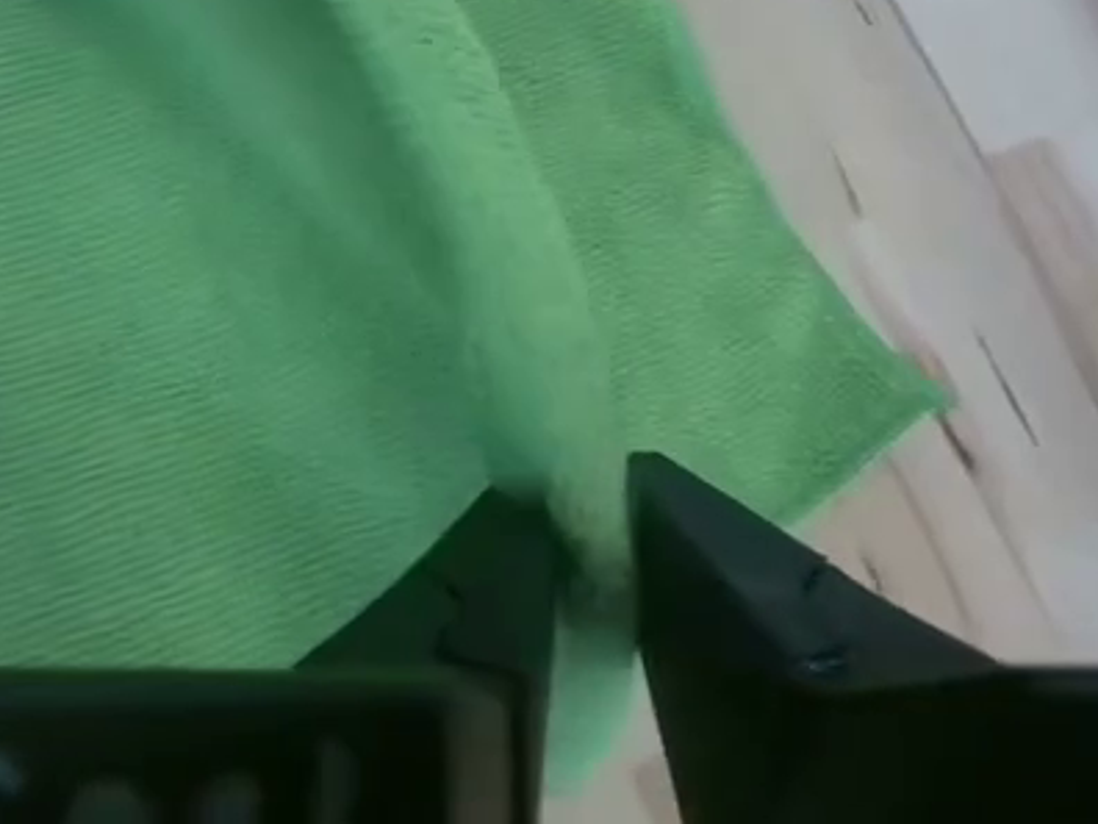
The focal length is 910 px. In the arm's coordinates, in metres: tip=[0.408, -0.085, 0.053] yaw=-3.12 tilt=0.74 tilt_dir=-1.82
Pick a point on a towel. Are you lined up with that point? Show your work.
Towel: at (567, 486)
Spot straight below the gripper: (483, 540)
Gap right in the picture ~ -0.008 m, after correcting for the viewing angle (in raw pixels, the point is right of the landing spot)
Gap up in the picture ~ -0.004 m
Picture right, in the arm's axes = (cos(yaw), sin(yaw)) = (cos(-3.12), sin(-3.12)) = (-1.000, -0.022)
Picture up, in the arm's axes = (-sin(yaw), cos(yaw)) = (0.022, -1.000)
Move = gap right * picture right + gap up * picture up = -0.008 * (-1.000, -0.022) + (-0.004) * (0.022, -1.000) = (0.008, 0.004) m
Goal = tip + move = (0.408, -0.085) + (0.008, 0.004) = (0.416, -0.081) m
Length of the move = sqrt(0.008**2 + 0.004**2) = 0.009 m
Lined up (within 0.02 m)? 0.009 < 0.02, so yes
